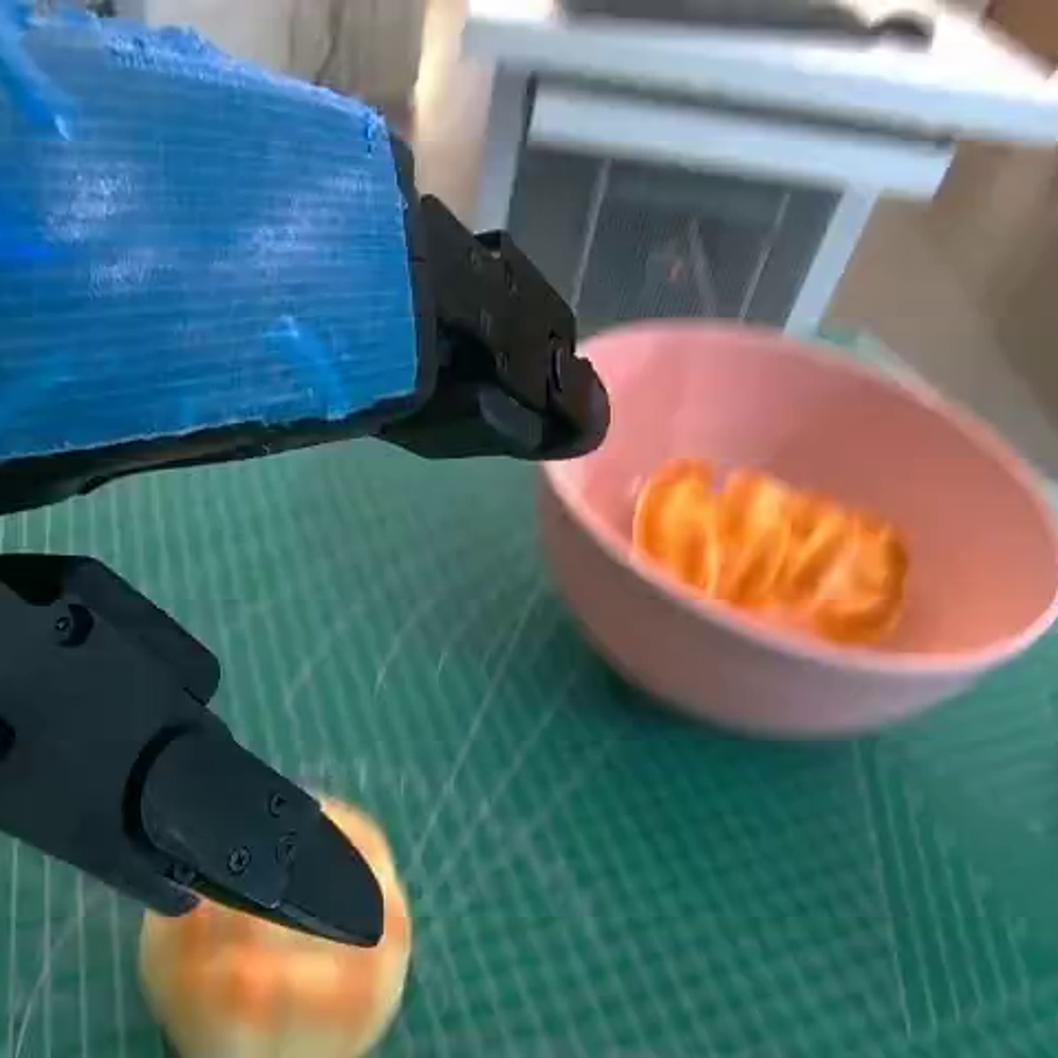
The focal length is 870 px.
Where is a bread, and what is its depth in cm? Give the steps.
Position in the image: (772, 554)
Edge pixels: (635, 505), (902, 597)
Apparent size = sqrt((902 - 635)^2 + (597 - 505)^2) = 282 px
Actual size: about 10.9 cm
Distance = focal length * actual size / apparent size = 870 * 10.9 / 282 = 33.6 cm
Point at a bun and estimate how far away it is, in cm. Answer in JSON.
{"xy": [278, 959], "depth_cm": 19.8}
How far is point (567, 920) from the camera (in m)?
0.278
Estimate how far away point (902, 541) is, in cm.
35.7
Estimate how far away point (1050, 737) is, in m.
0.356
